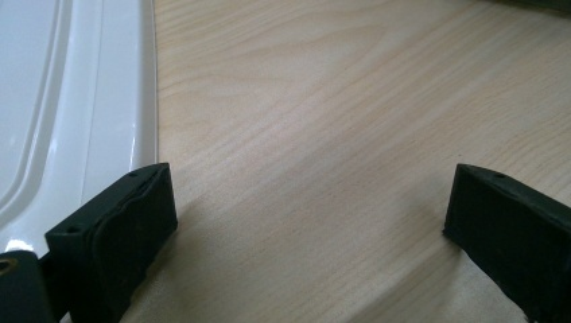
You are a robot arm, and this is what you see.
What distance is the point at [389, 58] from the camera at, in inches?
5.4 in
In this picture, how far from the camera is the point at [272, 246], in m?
0.100 m
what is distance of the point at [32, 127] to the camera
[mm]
118 mm
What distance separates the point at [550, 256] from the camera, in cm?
6.1 cm
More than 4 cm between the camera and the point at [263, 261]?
yes
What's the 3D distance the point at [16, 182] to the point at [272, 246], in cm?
9.9 cm
